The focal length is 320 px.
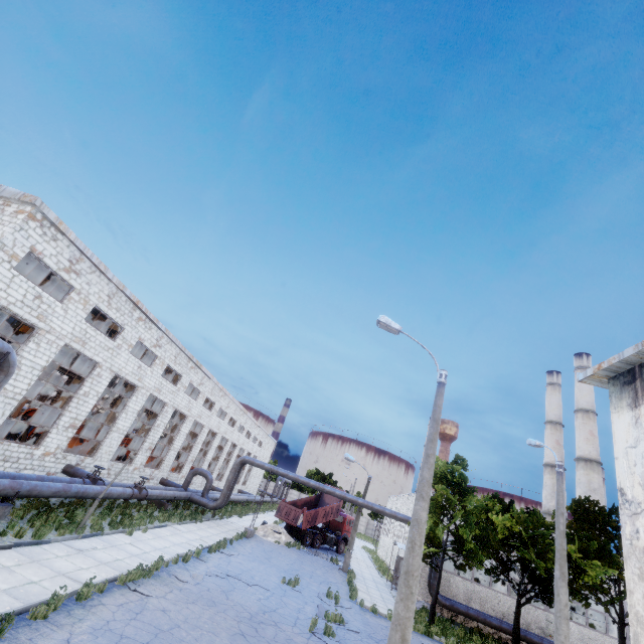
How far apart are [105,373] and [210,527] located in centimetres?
1344

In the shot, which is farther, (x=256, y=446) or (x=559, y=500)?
(x=256, y=446)

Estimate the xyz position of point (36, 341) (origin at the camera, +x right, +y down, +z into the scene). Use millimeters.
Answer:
(-13919, 957, 15711)

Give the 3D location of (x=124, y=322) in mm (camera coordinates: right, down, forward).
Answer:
(-12675, 32, 20641)

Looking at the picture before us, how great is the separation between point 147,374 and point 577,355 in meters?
53.7

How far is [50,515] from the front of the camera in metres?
13.6

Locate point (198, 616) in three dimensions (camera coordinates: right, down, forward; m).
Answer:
(-3.97, 9.47, 10.36)

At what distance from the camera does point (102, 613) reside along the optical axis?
28.2 feet

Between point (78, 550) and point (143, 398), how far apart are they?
13.7m

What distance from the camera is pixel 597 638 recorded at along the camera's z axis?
901 inches

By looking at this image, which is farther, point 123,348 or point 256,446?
point 256,446

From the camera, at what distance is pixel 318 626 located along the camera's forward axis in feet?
43.3

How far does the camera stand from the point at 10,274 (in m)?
13.9

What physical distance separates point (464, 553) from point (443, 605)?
19.4 ft

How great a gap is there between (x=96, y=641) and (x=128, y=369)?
56.6 ft

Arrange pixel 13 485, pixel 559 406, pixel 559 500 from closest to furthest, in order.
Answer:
pixel 13 485
pixel 559 500
pixel 559 406

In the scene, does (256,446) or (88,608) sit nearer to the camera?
(88,608)

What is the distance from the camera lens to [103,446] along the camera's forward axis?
21719mm

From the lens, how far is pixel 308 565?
2364cm

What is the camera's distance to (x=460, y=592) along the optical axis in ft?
80.1

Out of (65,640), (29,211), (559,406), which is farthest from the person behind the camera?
(559,406)

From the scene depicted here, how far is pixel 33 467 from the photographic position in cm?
1730

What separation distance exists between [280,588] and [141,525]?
8.17 m
